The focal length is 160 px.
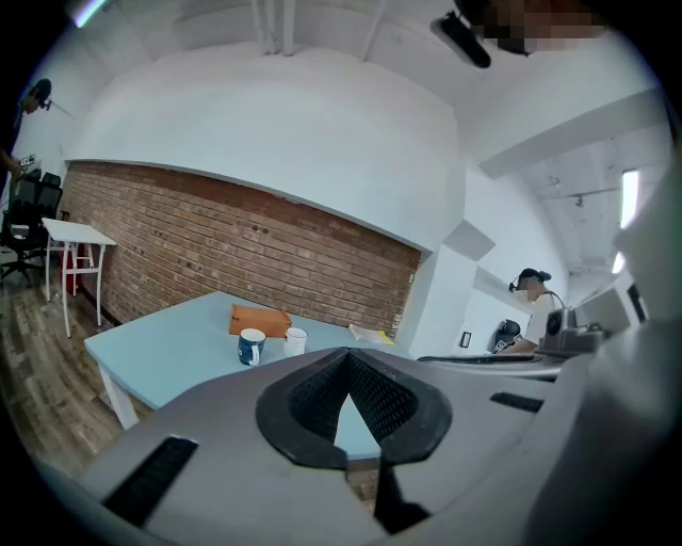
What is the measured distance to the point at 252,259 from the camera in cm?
88.7

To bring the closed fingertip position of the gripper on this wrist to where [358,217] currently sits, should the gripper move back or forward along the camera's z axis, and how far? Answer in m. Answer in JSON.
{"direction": "forward", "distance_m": 0.748}

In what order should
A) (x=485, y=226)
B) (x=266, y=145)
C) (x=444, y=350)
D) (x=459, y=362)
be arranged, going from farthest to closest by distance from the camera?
(x=444, y=350) > (x=485, y=226) > (x=266, y=145) > (x=459, y=362)

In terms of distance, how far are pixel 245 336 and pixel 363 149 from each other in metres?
1.10

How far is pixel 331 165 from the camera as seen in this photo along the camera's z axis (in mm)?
812

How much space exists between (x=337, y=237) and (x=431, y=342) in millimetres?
920

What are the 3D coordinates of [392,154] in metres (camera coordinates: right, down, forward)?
(0.330, -0.762, 0.874)

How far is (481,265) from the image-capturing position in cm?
105.2

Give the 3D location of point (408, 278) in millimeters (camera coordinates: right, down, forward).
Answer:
(476, 47, 1087)

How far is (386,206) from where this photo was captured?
884 millimetres

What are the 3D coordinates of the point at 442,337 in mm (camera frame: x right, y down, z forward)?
(691, 446, 948)

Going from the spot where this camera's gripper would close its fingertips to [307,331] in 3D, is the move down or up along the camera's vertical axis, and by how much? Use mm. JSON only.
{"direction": "down", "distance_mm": 244}

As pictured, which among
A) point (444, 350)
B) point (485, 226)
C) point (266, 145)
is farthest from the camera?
point (444, 350)

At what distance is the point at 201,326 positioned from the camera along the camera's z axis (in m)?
0.46

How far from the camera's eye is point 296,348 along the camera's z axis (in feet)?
1.62

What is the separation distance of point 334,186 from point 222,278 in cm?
86.2

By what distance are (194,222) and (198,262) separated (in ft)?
0.88

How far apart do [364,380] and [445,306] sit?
43.43 inches

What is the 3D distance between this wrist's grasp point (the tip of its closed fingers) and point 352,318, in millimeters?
943

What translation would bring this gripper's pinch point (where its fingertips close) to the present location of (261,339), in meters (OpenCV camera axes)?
(-0.232, 0.136, 0.296)

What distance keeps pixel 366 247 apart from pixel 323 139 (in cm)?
72.3

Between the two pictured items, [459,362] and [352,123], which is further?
[352,123]

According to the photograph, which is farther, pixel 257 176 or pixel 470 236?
pixel 470 236

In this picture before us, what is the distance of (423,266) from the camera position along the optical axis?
1035 mm

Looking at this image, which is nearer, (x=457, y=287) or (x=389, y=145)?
(x=389, y=145)

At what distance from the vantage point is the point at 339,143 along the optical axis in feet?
2.66

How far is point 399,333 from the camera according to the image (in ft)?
3.48
